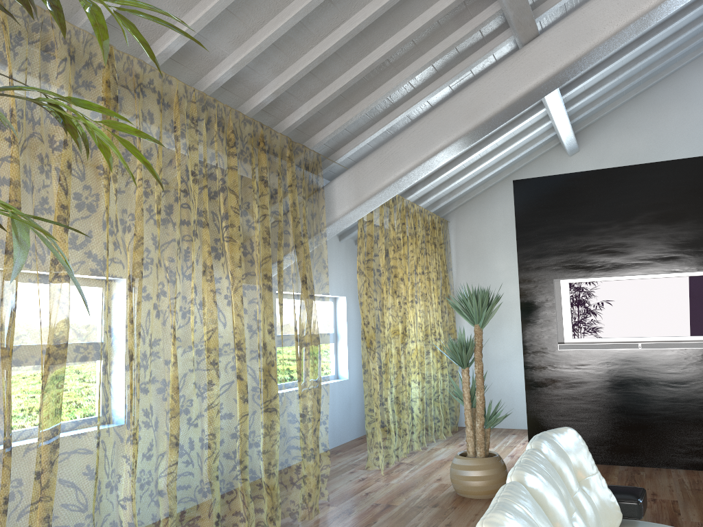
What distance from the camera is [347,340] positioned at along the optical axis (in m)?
6.88

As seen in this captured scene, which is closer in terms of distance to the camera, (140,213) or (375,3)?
(375,3)

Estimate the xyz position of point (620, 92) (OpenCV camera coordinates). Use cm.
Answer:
(292, -186, 660)

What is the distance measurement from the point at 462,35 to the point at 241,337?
8.09 m

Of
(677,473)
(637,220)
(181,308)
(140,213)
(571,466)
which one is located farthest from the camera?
(140,213)

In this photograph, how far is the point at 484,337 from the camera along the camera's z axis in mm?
7474

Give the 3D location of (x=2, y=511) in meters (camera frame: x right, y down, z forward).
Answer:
(-5.43, 3.86, 9.48)

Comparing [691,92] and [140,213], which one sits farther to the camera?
[140,213]

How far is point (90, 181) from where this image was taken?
25.0 feet

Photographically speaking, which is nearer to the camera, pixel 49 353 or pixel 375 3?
pixel 375 3

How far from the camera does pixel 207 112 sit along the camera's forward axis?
700 cm

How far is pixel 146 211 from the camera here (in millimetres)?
7941

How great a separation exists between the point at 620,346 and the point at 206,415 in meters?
4.82

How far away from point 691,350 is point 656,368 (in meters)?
0.31

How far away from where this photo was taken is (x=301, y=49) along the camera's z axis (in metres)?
3.67

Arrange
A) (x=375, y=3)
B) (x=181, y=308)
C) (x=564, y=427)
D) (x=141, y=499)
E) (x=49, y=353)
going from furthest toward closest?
(x=49, y=353), (x=181, y=308), (x=141, y=499), (x=375, y=3), (x=564, y=427)

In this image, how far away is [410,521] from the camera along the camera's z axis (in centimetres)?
390

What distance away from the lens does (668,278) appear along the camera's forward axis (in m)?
5.14

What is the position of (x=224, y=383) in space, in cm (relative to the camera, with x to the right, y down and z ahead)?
(-166, 156, 794)

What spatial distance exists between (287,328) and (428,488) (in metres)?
4.86

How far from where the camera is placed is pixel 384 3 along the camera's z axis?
354 cm

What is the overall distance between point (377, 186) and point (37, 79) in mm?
4912

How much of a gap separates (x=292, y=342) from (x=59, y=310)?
9.32 metres
